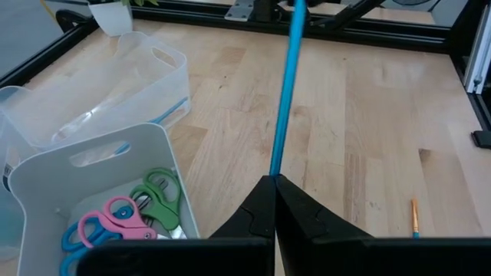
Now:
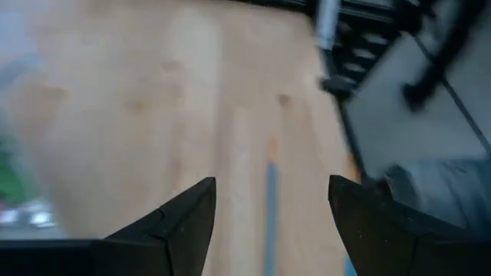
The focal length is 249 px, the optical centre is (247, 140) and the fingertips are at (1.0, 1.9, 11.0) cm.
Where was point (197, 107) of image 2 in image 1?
[323, 157]
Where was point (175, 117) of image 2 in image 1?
[300, 165]
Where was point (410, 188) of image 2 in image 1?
out of view
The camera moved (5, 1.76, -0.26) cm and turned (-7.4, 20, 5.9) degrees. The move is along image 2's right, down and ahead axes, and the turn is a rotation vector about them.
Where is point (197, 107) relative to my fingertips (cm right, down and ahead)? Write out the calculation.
Same point in image 1: (323, 157)
Lens distortion: small
Corrected for the turn = (323, 157) rotated by (7.4, -20, -5.9) degrees = (234, 121)
Disparity in x = 234 - 197 = 37 px
Pixels from centre = 234 - 247 = -13 px
Depth = (focal length * move right - pixels from centre * move ahead) / disparity = (249 * 5 - (-13) * (-0.26)) / 37 = (1245 - 3.38) / 37 = 1241.62 / 37 = 33.6 cm
Right of the camera = (x - centre x) * depth / focal length = (197 - 247) * 33.6 / 249 = -6.7 cm
Down from the camera = (y - centre y) * depth / focal length = (107 - 140) * 33.6 / 249 = -4.5 cm
From the fingertips = (right, down, depth) - fingertips = (-6.7, -4.5, 33.6) - (1.0, 1.9, 11.0) = (-7.7, -6.4, 22.6) cm
Would closing now pinch that exact spot? no
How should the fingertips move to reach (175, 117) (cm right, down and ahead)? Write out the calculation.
Same point in image 1: (300, 165)
Lens distortion: small
Corrected for the turn = (300, 165) rotated by (7.4, -20, -5.9) degrees = (213, 131)
Disparity in x = 213 - 175 = 38 px
Pixels from centre = 213 - 247 = -34 px
Depth = (focal length * move right - pixels from centre * move ahead) / disparity = (249 * 5 - (-34) * (-0.26)) / 38 = (1245 - 8.84) / 38 = 1236.16 / 38 = 32.5 cm
Right of the camera = (x - centre x) * depth / focal length = (175 - 247) * 32.5 / 249 = -9.4 cm
Down from the camera = (y - centre y) * depth / focal length = (117 - 140) * 32.5 / 249 = -3.0 cm
From the fingertips = (right, down, depth) - fingertips = (-9.4, -3.0, 32.5) - (1.0, 1.9, 11.0) = (-10.4, -4.9, 21.5) cm
Would closing now pinch that exact spot? no
